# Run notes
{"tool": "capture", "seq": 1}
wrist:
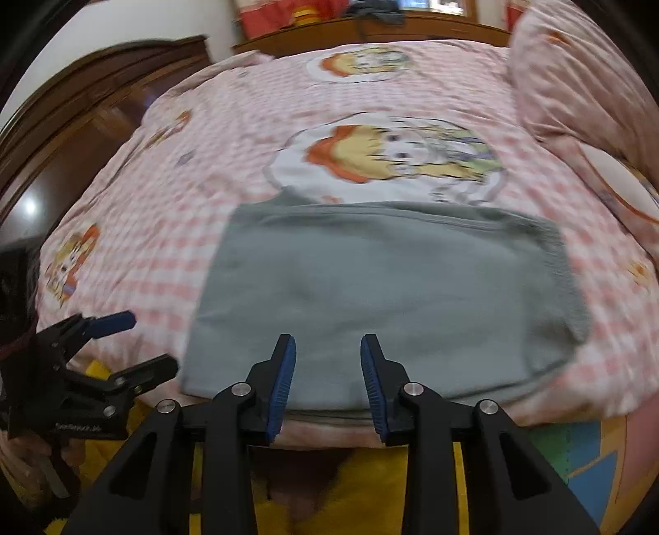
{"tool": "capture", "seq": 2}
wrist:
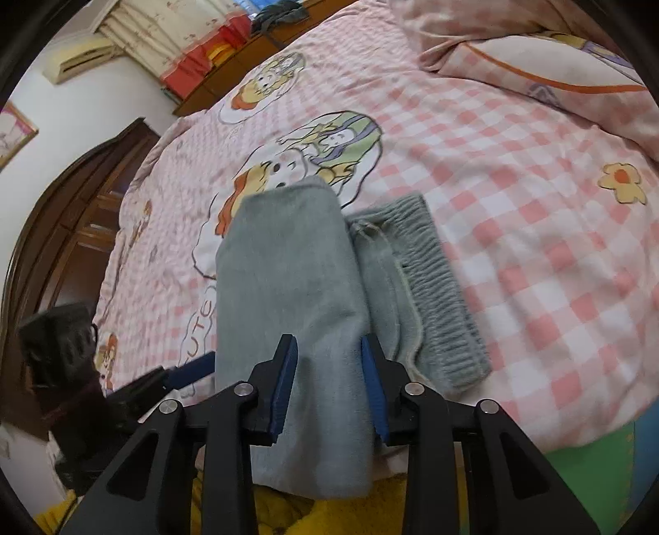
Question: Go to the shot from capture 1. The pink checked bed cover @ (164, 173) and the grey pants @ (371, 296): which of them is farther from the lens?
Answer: The pink checked bed cover is further away.

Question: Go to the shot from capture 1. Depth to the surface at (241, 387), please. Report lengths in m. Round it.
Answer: That's 0.08 m.

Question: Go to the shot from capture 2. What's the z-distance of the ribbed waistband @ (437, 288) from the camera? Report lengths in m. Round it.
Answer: 0.12 m or so.

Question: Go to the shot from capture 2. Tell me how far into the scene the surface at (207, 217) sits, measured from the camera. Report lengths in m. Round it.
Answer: 0.42 m.

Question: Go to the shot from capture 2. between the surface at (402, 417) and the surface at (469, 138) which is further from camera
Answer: The surface at (469, 138), it's more distant.

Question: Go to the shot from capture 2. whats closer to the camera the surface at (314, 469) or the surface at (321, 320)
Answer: the surface at (314, 469)

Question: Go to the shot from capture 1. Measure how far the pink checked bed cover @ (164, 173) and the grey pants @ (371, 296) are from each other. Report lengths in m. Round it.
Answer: It's about 0.55 m.

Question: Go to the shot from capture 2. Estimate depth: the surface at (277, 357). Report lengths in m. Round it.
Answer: It's roughly 0.10 m from the lens.

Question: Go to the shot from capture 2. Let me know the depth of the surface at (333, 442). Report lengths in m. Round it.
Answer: I'd say 0.10 m.

